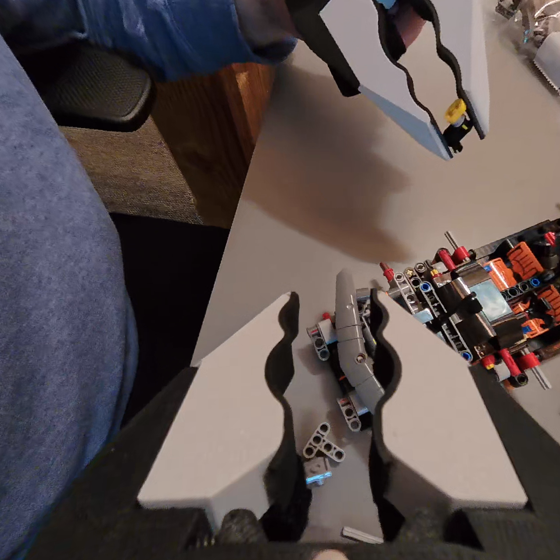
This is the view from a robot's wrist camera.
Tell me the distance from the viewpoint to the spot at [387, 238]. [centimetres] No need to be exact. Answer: 27 centimetres
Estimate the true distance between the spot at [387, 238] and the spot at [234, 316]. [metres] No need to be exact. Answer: 0.13 metres
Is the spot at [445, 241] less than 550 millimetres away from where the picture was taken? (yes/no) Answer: yes
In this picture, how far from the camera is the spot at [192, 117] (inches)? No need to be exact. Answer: 26 inches
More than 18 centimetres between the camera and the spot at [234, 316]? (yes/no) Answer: yes
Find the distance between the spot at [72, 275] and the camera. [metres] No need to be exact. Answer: 0.27 metres
